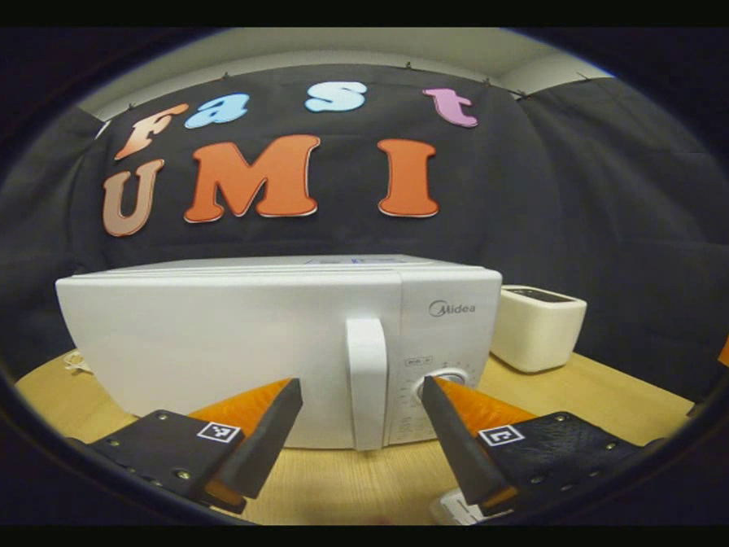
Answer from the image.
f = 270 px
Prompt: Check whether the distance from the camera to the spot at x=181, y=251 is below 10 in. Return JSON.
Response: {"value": false}

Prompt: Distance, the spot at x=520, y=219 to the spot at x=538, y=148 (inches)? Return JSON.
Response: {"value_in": 9.4}

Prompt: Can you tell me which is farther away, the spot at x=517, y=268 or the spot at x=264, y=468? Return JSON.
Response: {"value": "spot at x=517, y=268"}

